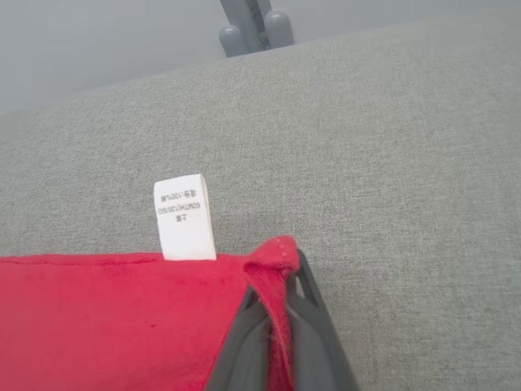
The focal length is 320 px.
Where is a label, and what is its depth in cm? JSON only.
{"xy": [185, 217], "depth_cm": 12.2}
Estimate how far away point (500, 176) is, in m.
0.153
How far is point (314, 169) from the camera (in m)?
0.181
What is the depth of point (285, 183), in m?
0.180
